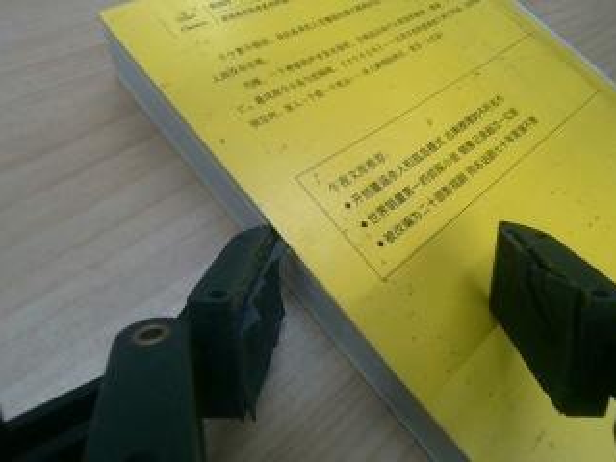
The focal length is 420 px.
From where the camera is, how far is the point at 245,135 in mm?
97

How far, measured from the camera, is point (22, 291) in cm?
10.7

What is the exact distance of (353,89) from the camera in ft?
0.361

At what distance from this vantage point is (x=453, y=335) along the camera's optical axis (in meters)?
0.085

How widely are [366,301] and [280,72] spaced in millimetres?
62

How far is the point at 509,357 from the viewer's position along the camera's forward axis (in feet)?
0.277

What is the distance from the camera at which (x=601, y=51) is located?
183 millimetres

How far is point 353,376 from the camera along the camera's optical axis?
10.8cm

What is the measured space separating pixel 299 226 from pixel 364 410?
52mm

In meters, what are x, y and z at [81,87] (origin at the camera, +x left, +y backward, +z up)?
(0.069, -0.133, 0.044)

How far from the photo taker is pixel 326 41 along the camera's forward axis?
0.119m

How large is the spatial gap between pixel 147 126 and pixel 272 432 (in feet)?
0.310

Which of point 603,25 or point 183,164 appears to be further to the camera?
point 603,25

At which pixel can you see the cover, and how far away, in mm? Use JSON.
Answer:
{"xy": [397, 116], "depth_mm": 109}

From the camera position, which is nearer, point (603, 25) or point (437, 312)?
point (437, 312)

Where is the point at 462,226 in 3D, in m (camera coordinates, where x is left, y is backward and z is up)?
(-0.037, -0.096, 0.001)

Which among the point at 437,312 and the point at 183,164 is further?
the point at 183,164

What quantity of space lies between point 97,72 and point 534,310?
0.461 feet
